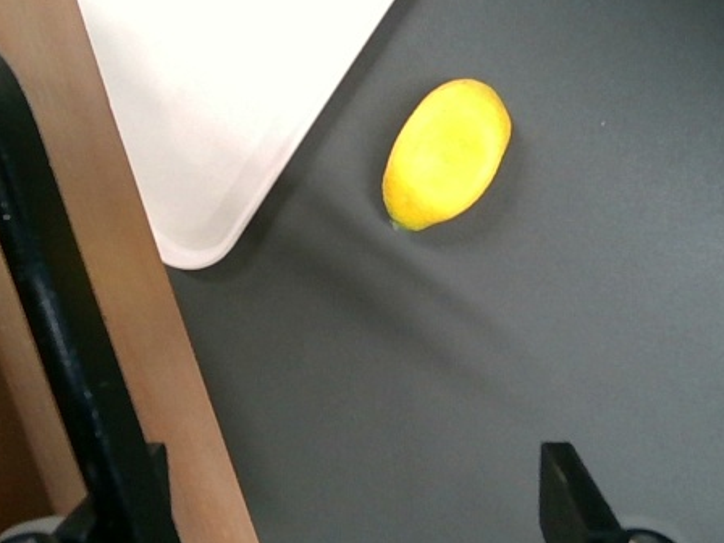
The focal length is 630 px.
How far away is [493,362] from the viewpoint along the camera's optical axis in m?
0.370

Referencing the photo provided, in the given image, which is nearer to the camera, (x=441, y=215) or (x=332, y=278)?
(x=441, y=215)

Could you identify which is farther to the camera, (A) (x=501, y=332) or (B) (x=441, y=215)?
(A) (x=501, y=332)

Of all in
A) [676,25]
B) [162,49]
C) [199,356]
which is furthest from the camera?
[199,356]

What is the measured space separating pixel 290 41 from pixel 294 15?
15 mm

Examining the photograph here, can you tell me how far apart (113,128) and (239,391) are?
0.768 ft

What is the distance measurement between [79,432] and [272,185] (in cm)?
27.4

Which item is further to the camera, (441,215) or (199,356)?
(199,356)

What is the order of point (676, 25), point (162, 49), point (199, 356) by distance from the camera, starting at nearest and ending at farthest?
point (676, 25), point (162, 49), point (199, 356)

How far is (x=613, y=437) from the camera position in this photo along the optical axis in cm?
36.6

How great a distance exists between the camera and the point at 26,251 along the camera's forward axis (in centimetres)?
10.2

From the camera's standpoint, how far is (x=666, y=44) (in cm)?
32.0

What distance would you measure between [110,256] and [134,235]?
0.67 inches

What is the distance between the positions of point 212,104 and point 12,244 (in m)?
0.283

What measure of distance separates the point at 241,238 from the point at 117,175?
0.186m

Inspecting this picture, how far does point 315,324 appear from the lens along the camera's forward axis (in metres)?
0.384

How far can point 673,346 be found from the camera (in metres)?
0.350

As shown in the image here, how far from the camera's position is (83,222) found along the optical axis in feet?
0.573

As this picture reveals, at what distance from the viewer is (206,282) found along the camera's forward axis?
0.391 m

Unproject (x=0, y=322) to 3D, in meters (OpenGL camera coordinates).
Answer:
(-0.083, -0.012, -0.147)

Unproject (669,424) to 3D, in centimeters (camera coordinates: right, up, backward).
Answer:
(18.0, -8.9, -35.9)

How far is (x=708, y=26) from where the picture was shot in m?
0.315

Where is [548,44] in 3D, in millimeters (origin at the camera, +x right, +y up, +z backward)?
(102, 125, -331)
